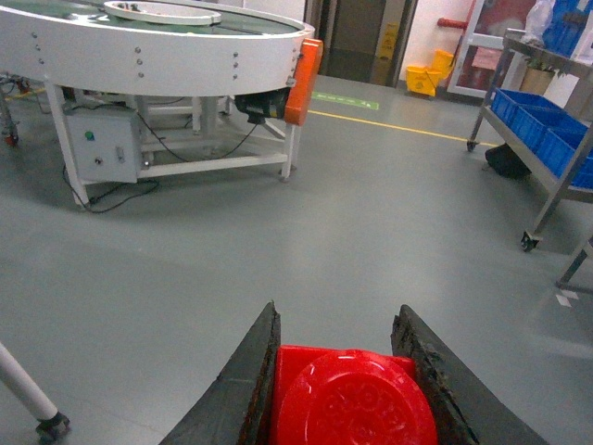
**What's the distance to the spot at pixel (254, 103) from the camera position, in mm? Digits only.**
1971

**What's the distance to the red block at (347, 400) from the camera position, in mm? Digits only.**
68

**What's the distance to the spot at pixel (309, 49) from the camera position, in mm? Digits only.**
1882

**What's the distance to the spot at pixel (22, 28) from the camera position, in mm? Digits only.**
1392

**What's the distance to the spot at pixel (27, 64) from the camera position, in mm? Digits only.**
1459

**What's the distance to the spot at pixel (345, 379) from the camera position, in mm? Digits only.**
70

